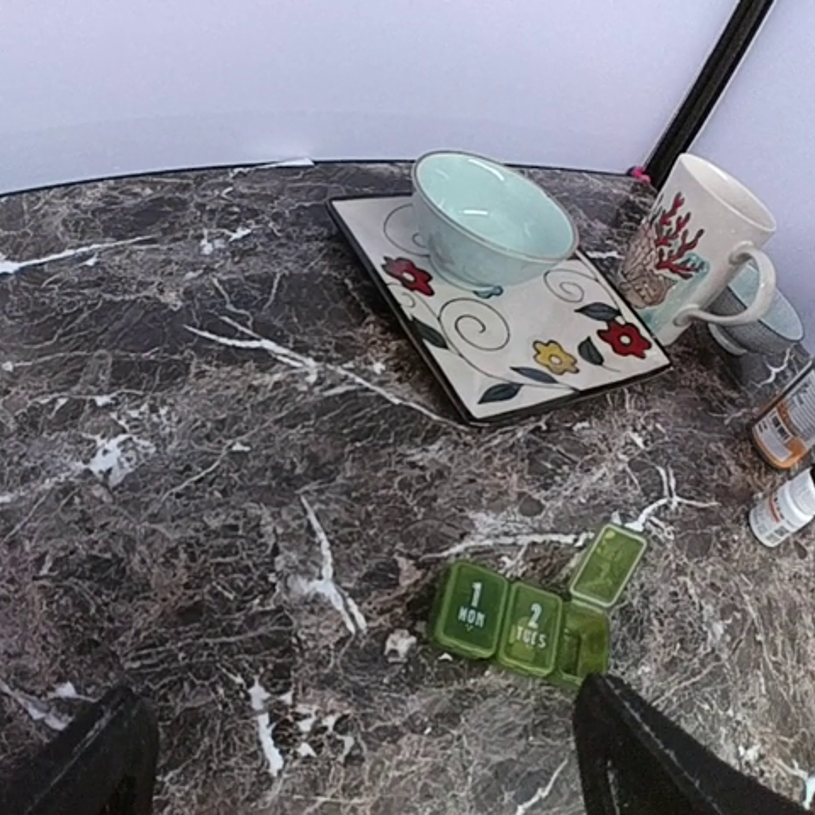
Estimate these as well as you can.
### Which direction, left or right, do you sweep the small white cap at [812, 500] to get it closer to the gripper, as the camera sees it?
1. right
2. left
2. left

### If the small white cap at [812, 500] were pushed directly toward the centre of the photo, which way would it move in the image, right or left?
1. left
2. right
1. left

